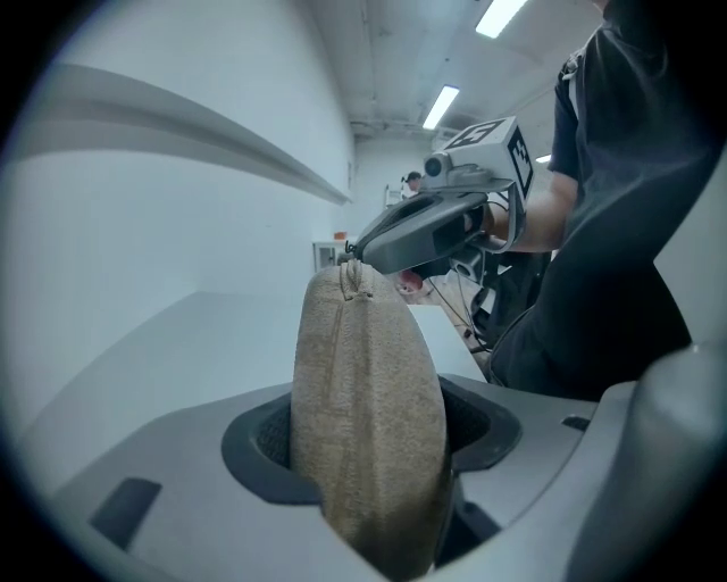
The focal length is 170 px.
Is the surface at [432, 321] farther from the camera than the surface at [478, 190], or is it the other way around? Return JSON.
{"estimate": "surface at [432, 321]"}
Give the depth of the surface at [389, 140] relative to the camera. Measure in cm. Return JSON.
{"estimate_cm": 354.9}
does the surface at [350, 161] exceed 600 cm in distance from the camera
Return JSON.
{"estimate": false}
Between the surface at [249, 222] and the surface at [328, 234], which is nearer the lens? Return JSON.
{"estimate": "surface at [249, 222]"}
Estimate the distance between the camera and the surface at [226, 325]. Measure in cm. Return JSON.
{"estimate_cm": 40.0}
